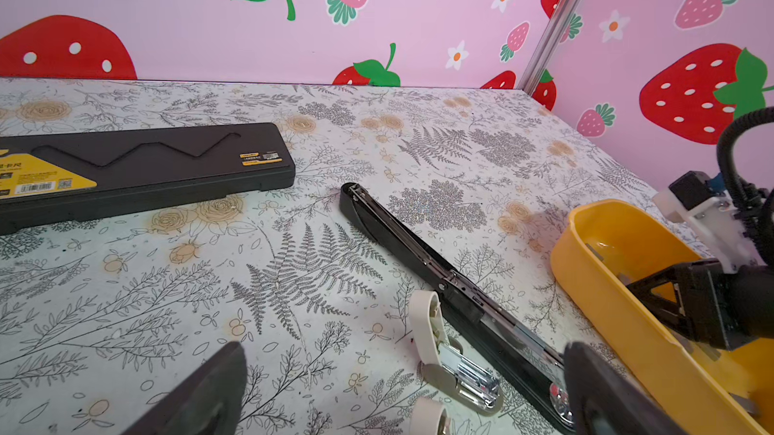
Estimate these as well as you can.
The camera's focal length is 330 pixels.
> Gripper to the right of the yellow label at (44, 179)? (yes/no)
Yes.
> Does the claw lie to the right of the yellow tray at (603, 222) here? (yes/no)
No.
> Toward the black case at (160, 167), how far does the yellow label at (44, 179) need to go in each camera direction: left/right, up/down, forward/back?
Right: 0.061 m, then up: 0.009 m, then forward: 0.043 m.
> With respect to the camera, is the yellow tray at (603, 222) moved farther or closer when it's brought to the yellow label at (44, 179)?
Closer.
